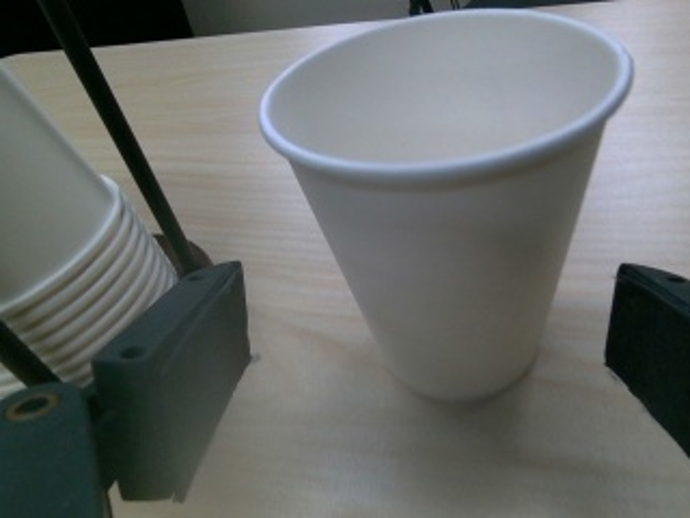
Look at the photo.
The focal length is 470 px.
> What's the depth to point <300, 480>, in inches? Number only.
5.2
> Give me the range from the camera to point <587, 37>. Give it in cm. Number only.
9.8
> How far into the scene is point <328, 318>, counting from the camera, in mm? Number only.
174
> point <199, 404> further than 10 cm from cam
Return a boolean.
False
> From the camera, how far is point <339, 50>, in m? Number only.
0.121
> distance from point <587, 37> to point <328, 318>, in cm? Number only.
11.9
